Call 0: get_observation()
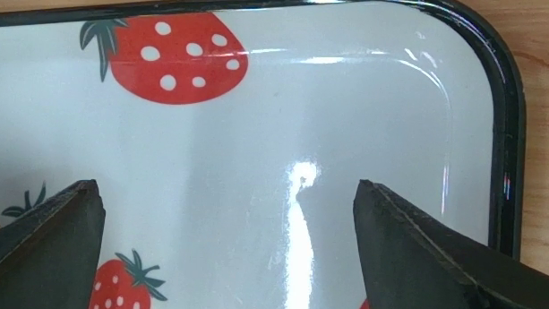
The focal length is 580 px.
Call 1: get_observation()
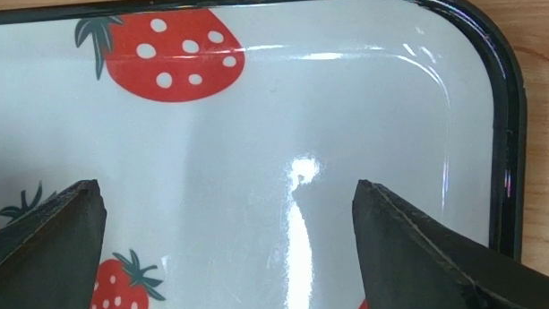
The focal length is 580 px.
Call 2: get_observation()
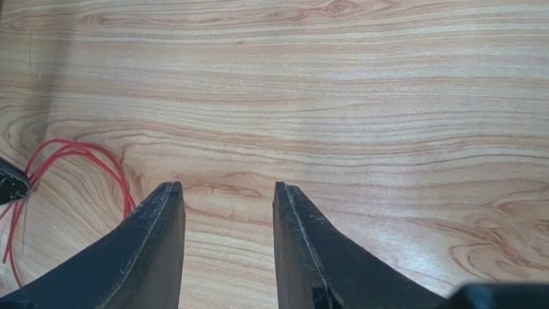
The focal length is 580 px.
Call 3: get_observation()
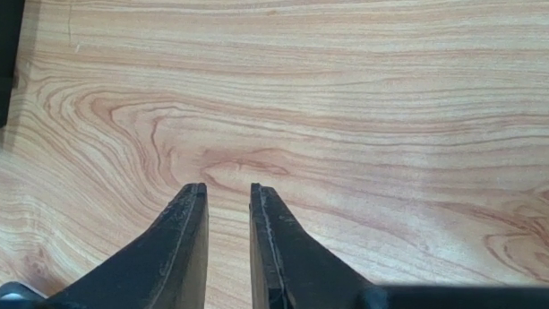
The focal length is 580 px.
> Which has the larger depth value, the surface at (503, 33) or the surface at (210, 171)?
the surface at (210, 171)
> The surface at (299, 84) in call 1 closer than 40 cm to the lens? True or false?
true
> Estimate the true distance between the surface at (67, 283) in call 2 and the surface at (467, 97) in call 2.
15.3 cm
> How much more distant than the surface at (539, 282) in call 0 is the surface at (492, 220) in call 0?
9.9 cm
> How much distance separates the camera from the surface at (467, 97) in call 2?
19.6 cm
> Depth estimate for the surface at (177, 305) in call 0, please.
23.5 cm
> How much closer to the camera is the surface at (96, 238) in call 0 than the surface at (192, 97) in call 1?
9.1 cm
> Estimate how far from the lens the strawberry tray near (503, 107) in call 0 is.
18.2 cm
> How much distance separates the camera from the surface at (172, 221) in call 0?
23.8 cm
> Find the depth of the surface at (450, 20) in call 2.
20.0 cm
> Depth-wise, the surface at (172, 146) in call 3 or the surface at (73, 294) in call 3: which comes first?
the surface at (73, 294) in call 3
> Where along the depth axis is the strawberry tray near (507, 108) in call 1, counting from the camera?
17.9 cm
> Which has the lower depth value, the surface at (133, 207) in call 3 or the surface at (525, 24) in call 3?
the surface at (525, 24) in call 3
